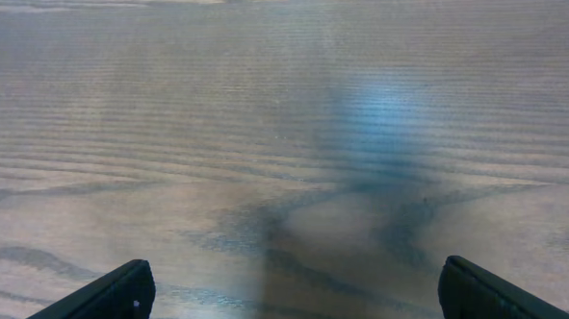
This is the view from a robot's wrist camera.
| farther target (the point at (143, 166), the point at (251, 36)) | the point at (251, 36) |
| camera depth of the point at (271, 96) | 24.1cm |
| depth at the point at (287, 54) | 25.8cm |
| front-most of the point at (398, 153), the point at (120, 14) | the point at (398, 153) |
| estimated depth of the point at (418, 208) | 19.2cm |
